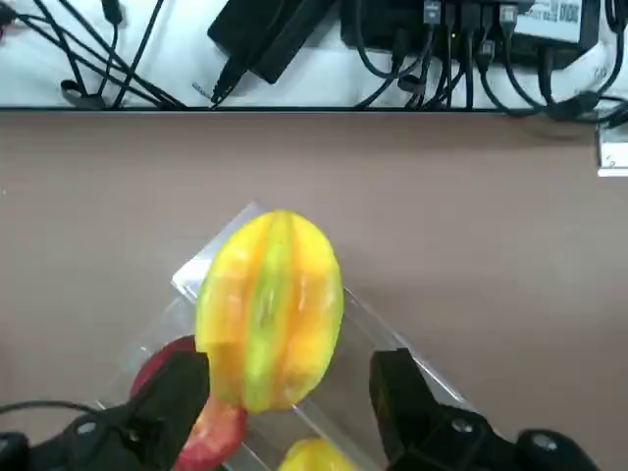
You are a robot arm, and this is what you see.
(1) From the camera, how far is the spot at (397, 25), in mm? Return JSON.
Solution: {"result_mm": 384}
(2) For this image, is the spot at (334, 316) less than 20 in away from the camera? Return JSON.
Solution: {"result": true}
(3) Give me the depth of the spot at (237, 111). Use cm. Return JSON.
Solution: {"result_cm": 40.3}
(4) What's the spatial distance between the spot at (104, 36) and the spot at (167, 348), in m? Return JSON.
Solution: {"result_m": 0.353}
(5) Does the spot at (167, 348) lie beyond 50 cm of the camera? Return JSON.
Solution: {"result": false}
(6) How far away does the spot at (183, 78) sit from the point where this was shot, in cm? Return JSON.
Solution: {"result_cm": 40.2}
